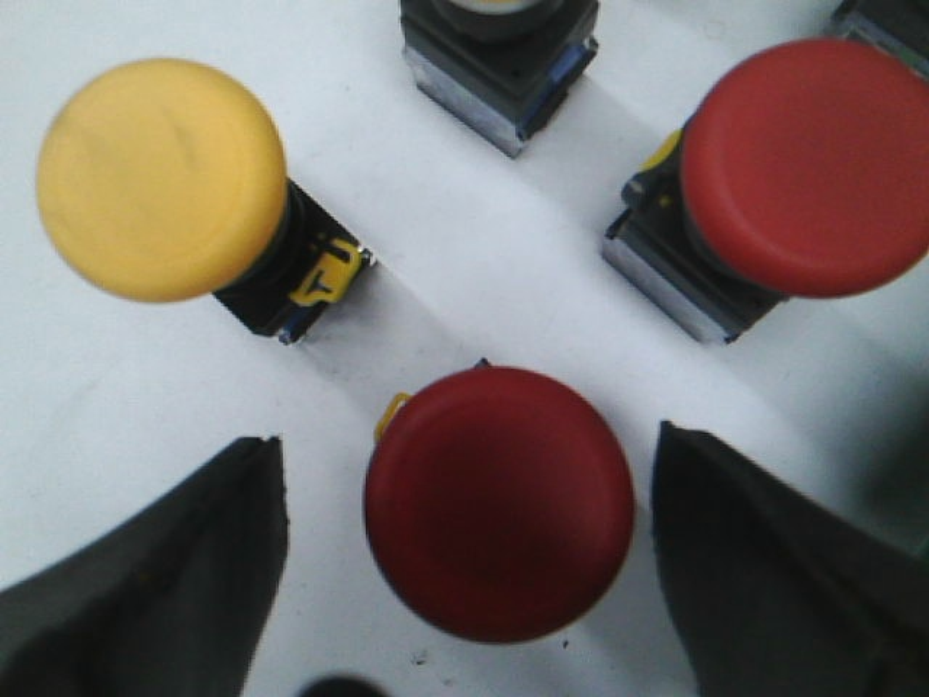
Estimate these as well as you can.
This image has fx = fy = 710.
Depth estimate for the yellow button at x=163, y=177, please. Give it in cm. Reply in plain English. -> Measured from the camera, the yellow button at x=163, y=177 is 10.7 cm away.
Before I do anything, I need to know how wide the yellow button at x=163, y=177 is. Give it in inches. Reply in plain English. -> The true width of the yellow button at x=163, y=177 is 1.5 in.
